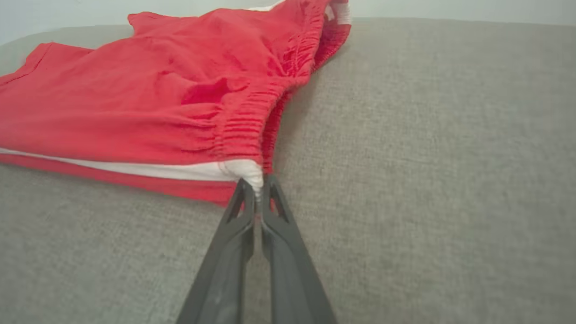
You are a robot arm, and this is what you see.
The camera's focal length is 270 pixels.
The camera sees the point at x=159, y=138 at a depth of thirteen centimetres.
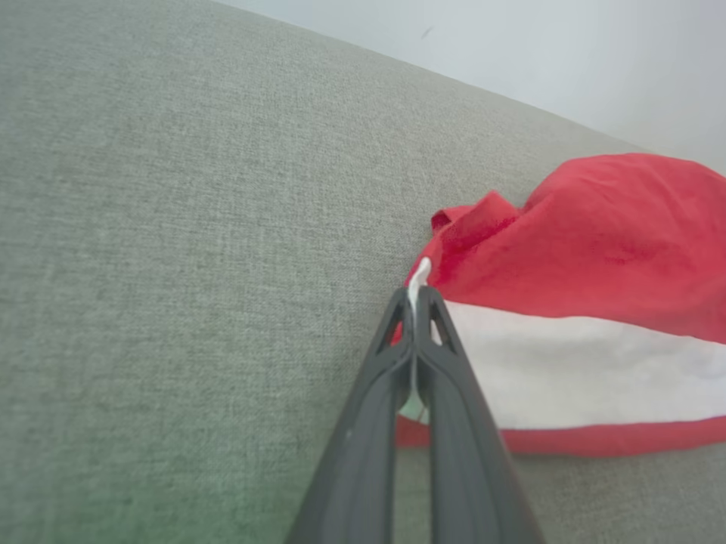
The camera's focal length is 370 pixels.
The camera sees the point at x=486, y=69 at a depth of fifty-five centimetres.
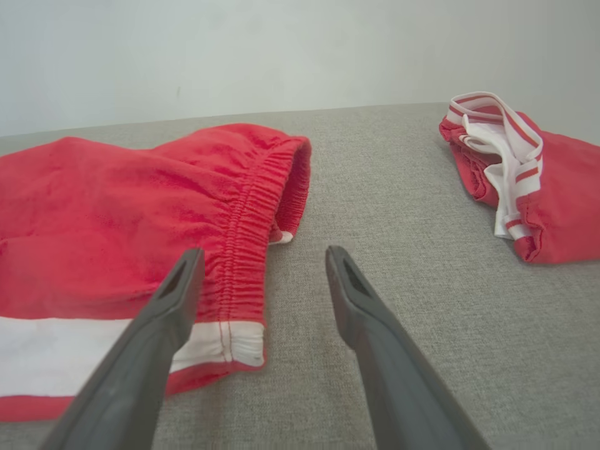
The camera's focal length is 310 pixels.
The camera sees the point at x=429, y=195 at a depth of twenty-four centimetres.
